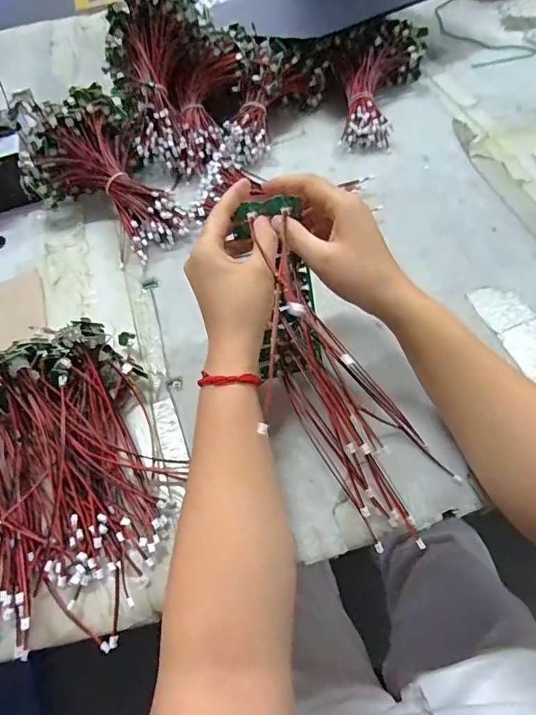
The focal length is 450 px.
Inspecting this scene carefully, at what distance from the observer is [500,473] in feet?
1.13

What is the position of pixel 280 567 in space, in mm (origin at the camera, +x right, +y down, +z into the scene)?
(10, 155, 331)

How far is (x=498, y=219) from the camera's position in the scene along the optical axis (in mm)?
547

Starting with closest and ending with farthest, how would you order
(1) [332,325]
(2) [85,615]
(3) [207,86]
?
(2) [85,615], (1) [332,325], (3) [207,86]

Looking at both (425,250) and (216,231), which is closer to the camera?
(216,231)

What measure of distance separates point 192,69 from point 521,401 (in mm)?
591

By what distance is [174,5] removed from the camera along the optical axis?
0.56m

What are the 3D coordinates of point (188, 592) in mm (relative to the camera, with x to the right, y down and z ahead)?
(-53, 156, 298)

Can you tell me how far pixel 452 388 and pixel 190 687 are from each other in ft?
0.90

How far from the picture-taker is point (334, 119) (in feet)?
2.15

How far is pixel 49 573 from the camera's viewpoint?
1.145 feet

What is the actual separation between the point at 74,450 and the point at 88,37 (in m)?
0.90

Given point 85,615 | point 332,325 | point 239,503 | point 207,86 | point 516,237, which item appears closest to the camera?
point 239,503

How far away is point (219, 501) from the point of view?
307mm

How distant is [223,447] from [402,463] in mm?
162

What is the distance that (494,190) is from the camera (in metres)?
0.57

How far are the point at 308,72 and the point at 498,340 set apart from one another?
482 mm

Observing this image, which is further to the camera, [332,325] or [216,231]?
[332,325]

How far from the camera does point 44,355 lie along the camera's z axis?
0.41 metres

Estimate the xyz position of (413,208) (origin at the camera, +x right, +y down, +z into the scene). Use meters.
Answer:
(0.185, -0.189, 0.567)

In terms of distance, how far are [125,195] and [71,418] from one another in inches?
11.47

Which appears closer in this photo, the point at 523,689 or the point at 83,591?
the point at 83,591

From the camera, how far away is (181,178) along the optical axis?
24.60 inches
